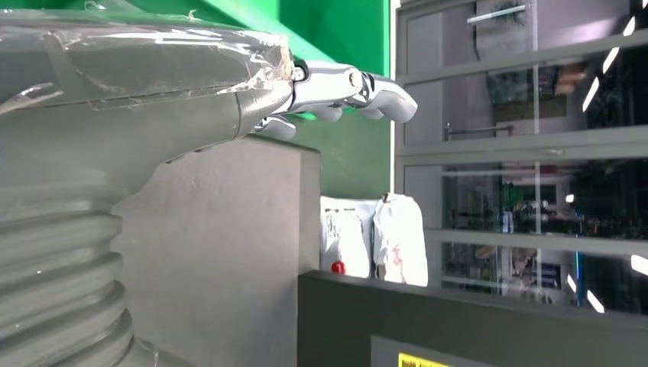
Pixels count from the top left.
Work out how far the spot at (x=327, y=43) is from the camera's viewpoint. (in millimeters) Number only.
419
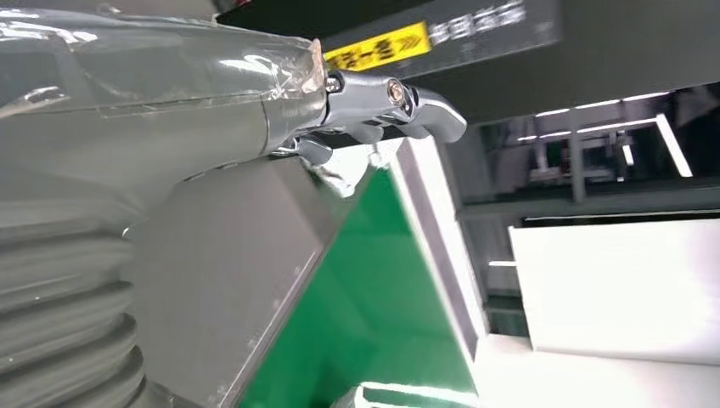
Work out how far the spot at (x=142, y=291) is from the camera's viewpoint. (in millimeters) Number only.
270
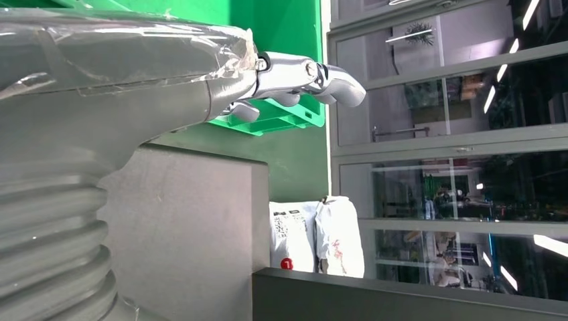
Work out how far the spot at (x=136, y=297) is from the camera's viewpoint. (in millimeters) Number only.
226
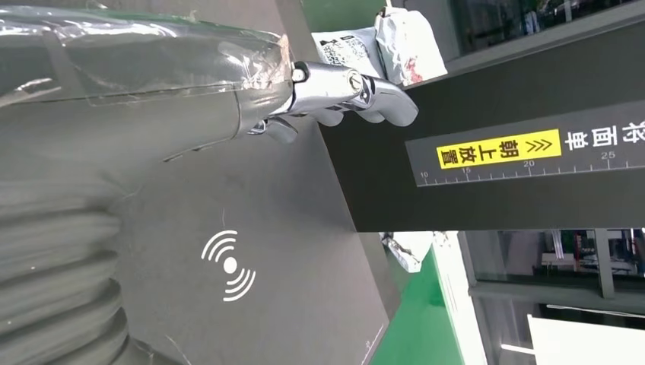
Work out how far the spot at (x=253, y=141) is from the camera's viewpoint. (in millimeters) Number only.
276
